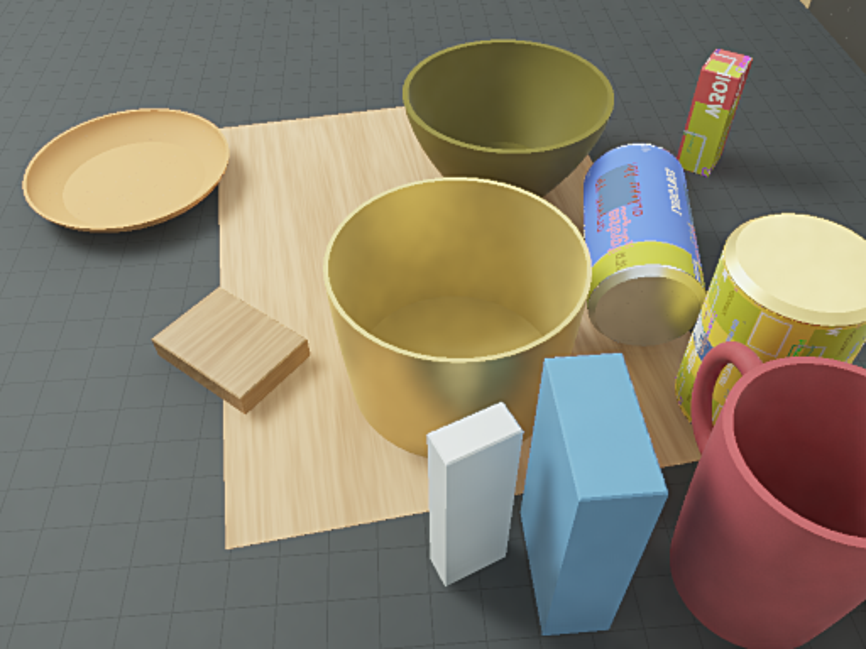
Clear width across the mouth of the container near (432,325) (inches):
5.1
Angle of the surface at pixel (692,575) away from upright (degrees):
4
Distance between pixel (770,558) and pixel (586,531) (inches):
2.8
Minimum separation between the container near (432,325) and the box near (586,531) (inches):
1.2
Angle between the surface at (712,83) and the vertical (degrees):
0
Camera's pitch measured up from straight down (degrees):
42
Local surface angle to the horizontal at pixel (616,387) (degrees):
0
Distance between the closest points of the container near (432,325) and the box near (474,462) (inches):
1.4
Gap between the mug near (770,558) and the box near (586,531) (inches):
1.2
